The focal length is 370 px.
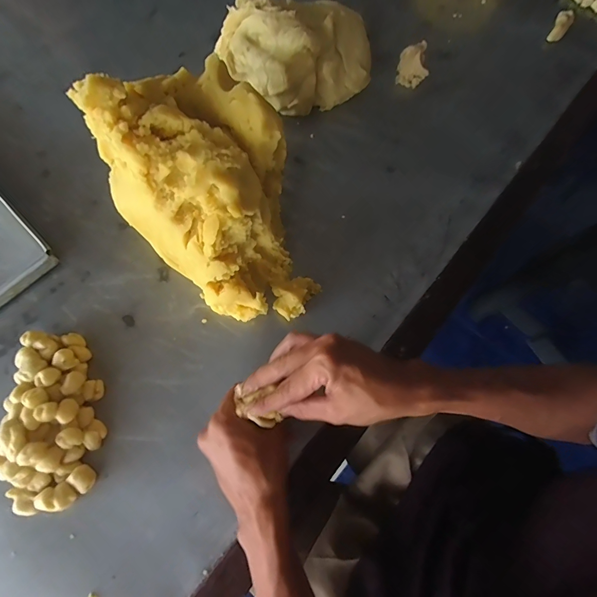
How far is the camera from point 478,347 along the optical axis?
1175mm

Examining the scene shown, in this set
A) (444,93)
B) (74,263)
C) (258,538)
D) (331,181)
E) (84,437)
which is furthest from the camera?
(444,93)

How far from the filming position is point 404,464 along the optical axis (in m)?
0.472

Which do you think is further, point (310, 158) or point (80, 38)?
point (80, 38)

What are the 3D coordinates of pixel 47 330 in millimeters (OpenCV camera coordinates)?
(-284, 36, 415)

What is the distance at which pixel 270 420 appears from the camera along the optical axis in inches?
13.08

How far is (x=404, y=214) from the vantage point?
0.483 meters

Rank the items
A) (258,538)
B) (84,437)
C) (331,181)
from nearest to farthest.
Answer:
(258,538), (84,437), (331,181)

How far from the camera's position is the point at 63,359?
383mm

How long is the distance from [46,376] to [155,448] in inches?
5.14

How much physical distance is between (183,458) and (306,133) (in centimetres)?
44.7

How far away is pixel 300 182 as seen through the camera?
495 mm

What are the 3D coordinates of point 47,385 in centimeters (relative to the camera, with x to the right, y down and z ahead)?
(-25.2, 8.7, 36.8)

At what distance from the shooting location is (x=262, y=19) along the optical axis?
475 millimetres

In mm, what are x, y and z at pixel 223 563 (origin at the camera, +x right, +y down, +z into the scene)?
(-70, 246, 341)

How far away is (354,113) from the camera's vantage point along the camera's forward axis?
0.545 m

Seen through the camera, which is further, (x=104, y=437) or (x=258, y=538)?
(x=104, y=437)

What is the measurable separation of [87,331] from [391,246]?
378mm

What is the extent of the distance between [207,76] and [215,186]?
0.112 metres

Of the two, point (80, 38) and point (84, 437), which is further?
point (80, 38)

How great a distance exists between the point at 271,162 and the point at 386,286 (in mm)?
198

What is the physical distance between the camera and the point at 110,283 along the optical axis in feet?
1.437

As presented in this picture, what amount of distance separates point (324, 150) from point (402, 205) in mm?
135
